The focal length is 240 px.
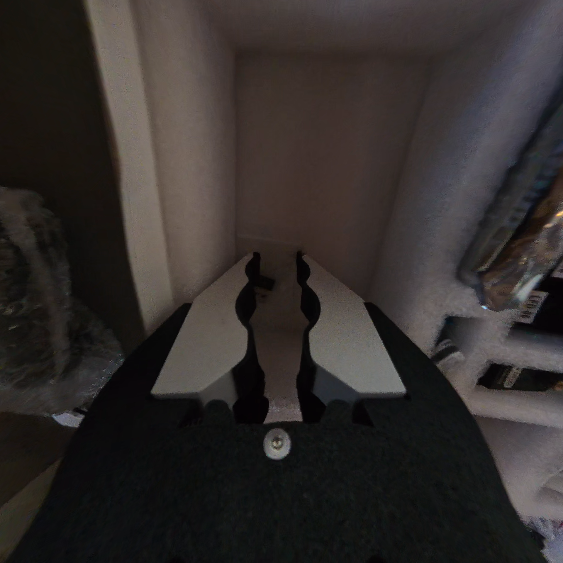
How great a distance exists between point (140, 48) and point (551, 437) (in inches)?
9.01

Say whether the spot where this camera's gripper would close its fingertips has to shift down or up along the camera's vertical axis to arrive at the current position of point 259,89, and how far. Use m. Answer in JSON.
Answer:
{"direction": "up", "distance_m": 0.081}

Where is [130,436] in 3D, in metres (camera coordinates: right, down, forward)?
(-0.035, 0.036, 0.054)

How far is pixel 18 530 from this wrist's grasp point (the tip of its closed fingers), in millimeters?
2727

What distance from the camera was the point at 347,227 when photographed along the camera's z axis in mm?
145

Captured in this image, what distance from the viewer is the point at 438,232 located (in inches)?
3.23

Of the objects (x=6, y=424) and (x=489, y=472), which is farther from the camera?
(x=6, y=424)

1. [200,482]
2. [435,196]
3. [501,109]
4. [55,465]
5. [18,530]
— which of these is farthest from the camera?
[18,530]

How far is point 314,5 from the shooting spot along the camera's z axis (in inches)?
2.72

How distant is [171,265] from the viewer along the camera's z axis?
9.1 centimetres

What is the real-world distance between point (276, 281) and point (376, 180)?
8.7 cm

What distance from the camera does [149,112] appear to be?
0.225ft

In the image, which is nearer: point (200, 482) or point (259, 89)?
point (200, 482)

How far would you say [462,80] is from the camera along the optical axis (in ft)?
0.264

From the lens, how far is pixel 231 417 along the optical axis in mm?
57

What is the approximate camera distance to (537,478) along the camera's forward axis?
13.1cm

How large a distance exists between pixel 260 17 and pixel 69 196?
0.162 m

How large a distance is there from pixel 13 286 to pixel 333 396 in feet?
0.580

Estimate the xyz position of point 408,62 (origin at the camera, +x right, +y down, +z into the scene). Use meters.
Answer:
(0.057, -0.098, 0.106)

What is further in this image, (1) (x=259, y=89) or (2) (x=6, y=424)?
(2) (x=6, y=424)

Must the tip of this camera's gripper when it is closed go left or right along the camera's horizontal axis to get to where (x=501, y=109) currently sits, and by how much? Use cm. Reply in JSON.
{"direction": "right", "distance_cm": 6.1}

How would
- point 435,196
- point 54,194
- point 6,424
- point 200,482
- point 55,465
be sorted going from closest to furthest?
point 200,482, point 435,196, point 54,194, point 6,424, point 55,465

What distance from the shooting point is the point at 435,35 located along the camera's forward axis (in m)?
0.080

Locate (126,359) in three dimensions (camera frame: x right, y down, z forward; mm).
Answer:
(-47, 24, 72)

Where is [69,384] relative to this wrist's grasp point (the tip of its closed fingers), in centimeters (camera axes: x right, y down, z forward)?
(-14.6, 8.7, 1.2)

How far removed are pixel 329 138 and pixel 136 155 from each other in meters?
0.098

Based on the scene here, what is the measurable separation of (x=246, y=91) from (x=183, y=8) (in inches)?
2.42
